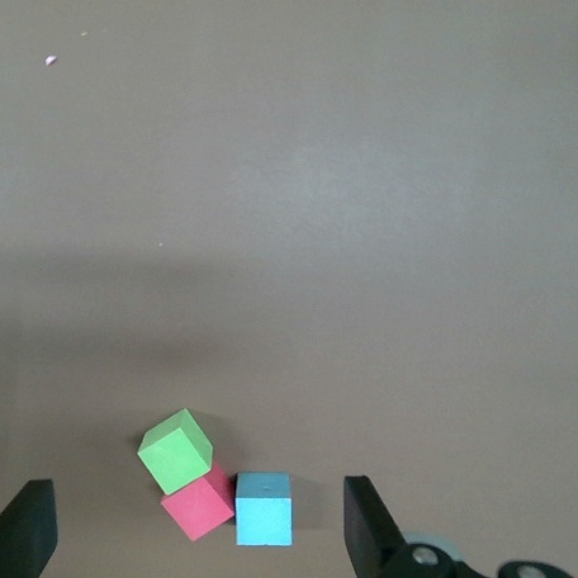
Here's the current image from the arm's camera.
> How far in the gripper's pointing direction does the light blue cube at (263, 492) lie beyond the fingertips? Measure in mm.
376
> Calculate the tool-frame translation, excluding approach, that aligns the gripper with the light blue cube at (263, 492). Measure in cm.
right: 4.8; down: 20.0
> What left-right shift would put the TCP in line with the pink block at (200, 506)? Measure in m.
left: 0.023
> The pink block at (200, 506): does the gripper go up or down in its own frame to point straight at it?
down
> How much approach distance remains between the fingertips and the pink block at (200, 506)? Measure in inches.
14.3
